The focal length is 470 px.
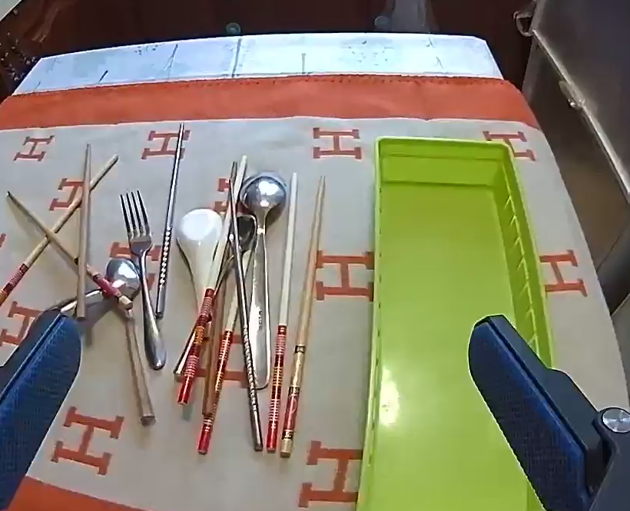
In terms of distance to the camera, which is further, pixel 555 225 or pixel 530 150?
pixel 530 150

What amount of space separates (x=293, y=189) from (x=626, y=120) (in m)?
0.641

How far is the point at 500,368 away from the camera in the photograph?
101 millimetres

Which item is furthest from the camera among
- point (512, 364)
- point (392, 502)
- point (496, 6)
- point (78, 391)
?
point (496, 6)

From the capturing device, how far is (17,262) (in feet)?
1.233

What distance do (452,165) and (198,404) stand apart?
279mm

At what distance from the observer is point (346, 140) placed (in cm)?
44.7

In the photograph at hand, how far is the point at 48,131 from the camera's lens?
485 millimetres

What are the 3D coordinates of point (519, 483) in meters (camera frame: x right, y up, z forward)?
(0.132, -0.150, 0.258)

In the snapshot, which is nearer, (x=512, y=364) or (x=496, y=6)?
(x=512, y=364)

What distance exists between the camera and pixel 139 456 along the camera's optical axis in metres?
0.282

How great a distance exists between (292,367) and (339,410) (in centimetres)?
4.5

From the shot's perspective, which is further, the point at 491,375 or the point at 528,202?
the point at 528,202

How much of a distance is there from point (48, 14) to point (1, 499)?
984mm

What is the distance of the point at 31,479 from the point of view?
0.869ft

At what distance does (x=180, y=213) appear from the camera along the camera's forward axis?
40.3 centimetres

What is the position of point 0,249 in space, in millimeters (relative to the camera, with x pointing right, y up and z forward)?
(-303, -4, 385)

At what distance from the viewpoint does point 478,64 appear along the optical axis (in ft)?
1.726

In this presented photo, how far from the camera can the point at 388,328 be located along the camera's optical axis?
13.04 inches

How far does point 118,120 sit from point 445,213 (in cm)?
36.7

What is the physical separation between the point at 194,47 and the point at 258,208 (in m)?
0.326

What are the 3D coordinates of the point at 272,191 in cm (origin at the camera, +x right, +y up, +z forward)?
(-3.6, 5.5, 40.2)

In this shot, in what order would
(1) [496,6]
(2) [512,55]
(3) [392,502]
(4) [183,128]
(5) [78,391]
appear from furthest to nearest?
(2) [512,55]
(1) [496,6]
(4) [183,128]
(5) [78,391]
(3) [392,502]
